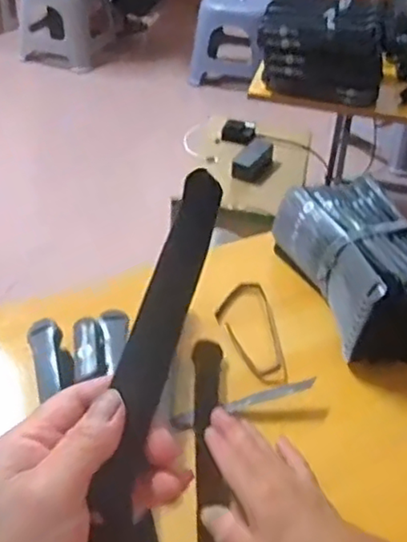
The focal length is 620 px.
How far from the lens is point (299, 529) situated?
1.419 ft

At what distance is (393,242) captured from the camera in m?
0.610

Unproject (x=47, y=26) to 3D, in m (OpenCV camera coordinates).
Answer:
(-0.589, -0.919, 2.271)

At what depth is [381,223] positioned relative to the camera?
24.77 inches

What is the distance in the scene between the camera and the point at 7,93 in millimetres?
2534

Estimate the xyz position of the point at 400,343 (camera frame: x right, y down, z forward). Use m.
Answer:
(0.182, 0.066, 0.579)

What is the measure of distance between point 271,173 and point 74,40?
1165mm

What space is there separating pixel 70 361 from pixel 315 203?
11.63 inches

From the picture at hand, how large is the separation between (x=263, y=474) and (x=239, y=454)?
27mm

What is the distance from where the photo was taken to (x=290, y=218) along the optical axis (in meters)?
0.690

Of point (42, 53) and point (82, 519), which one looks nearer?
point (82, 519)

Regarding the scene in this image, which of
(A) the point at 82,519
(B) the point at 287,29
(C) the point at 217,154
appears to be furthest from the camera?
(C) the point at 217,154

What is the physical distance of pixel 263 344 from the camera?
24.15 inches

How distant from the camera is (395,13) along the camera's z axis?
1237 millimetres

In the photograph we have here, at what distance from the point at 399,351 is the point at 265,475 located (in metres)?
0.192

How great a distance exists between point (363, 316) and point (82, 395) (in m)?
0.318

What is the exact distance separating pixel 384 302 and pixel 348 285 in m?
0.056

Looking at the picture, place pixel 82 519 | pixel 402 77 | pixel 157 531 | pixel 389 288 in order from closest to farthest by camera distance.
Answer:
pixel 82 519
pixel 157 531
pixel 389 288
pixel 402 77

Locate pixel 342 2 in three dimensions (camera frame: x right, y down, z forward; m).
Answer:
(0.241, -0.464, 1.017)

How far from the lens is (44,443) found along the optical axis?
299 mm

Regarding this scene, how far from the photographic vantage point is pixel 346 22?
3.144ft

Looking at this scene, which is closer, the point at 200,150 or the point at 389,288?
the point at 389,288

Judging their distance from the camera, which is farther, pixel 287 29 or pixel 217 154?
pixel 217 154
